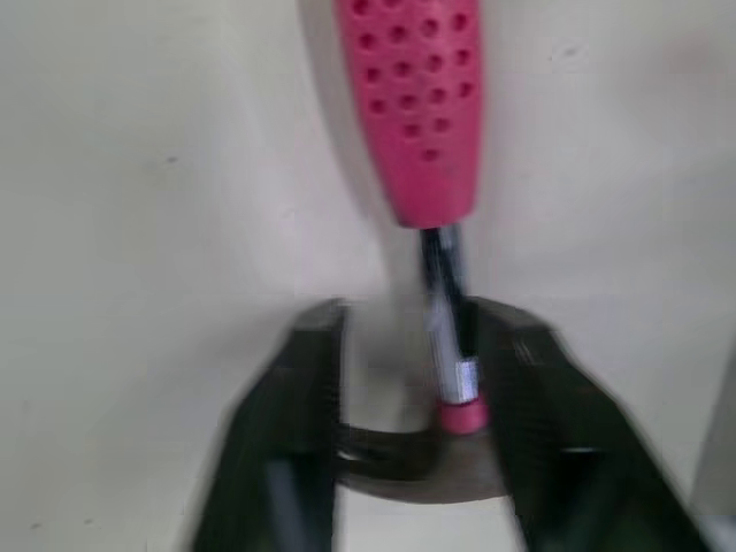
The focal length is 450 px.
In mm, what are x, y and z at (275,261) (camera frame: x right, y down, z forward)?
(-20, -3, 96)

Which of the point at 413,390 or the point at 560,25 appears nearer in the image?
the point at 560,25

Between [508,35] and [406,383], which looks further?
[406,383]

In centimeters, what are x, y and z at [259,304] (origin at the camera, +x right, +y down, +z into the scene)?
(-2.4, 0.6, 9.8)

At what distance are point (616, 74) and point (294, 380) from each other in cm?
8.0

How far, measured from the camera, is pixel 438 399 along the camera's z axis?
10.3 cm

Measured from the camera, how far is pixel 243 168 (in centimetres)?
8.7

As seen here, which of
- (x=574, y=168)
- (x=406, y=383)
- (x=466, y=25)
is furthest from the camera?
(x=406, y=383)

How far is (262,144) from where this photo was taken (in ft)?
0.284

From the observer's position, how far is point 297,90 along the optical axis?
8.3 cm

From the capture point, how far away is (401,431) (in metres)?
0.116

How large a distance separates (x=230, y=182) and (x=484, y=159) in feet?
0.168

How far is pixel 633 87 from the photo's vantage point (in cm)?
8.4

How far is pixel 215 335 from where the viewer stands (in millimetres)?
99

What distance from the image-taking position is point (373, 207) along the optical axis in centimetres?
9.5

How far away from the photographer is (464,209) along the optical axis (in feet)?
0.271

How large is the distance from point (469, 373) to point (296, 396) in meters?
0.044

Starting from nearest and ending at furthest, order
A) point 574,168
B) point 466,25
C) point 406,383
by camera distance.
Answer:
point 466,25, point 574,168, point 406,383

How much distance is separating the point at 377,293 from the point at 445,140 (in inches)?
1.57

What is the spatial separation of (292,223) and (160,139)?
2.9 cm

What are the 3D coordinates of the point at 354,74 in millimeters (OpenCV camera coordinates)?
(-2, -32, 71)

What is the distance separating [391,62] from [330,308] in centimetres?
4.7

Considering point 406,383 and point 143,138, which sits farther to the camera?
point 406,383
